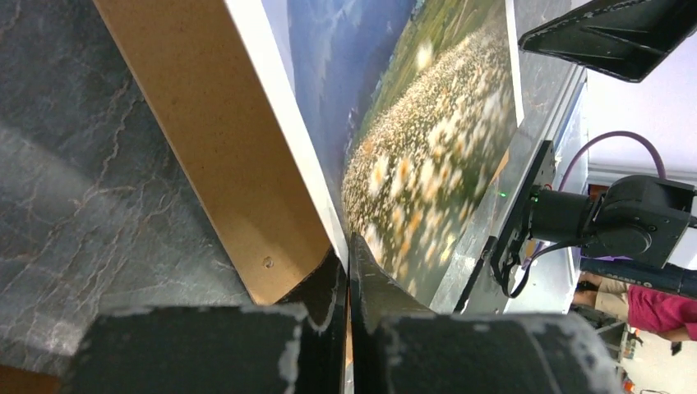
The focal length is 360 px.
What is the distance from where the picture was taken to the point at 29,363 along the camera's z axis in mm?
108

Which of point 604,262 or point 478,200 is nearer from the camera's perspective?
point 478,200

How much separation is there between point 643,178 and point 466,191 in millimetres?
216

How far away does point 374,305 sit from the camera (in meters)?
0.077

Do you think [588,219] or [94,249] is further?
[588,219]

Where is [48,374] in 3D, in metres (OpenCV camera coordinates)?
(-0.097, 0.056, 0.112)

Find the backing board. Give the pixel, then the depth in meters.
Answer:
(221,148), 0.133 meters

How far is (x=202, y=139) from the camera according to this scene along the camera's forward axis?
0.423 feet

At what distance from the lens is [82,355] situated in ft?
0.103

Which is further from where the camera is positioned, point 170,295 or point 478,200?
point 478,200

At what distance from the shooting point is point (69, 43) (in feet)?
0.337

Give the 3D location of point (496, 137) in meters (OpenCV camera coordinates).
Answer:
(0.133, -0.058, 0.333)

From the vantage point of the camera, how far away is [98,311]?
0.119 meters

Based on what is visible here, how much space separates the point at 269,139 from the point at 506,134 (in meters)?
0.285

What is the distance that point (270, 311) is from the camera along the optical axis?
34 mm

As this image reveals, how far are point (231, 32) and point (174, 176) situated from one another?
2.19 inches

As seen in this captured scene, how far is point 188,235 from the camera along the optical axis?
0.454ft

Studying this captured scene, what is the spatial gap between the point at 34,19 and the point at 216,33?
0.156 feet
